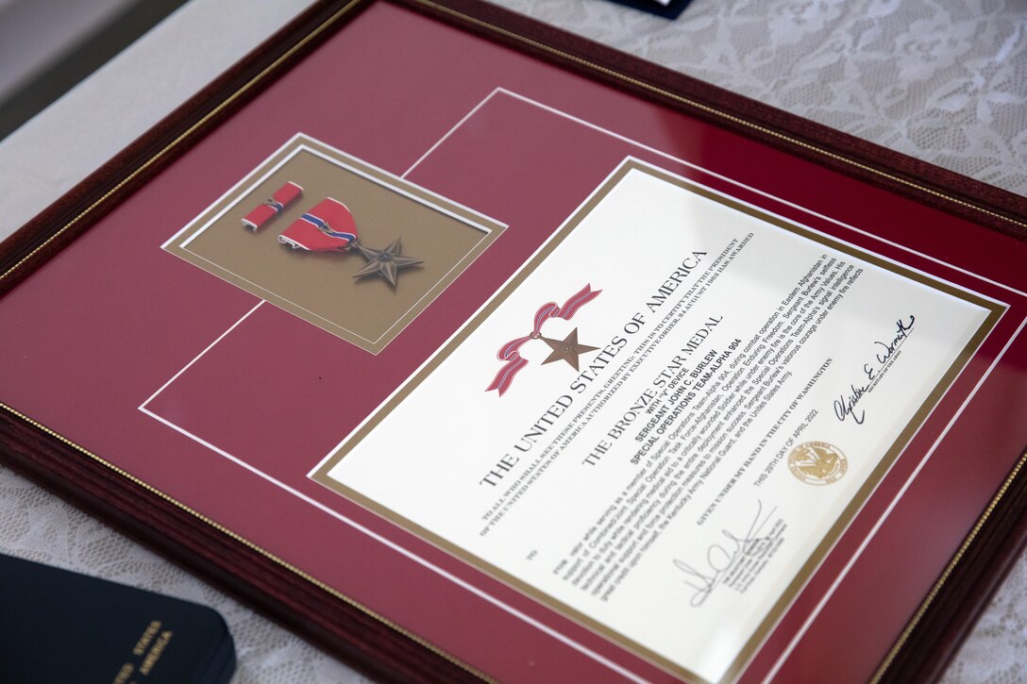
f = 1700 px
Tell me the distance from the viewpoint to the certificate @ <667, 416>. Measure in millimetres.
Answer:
About 689 mm from the camera.
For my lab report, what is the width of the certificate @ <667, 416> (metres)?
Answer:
Somewhere near 0.197 m.
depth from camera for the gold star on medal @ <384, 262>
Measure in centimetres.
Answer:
The camera is 75.5 cm from the gold star on medal @ <384, 262>.
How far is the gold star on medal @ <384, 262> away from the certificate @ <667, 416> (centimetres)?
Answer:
They're about 15.2 cm apart.
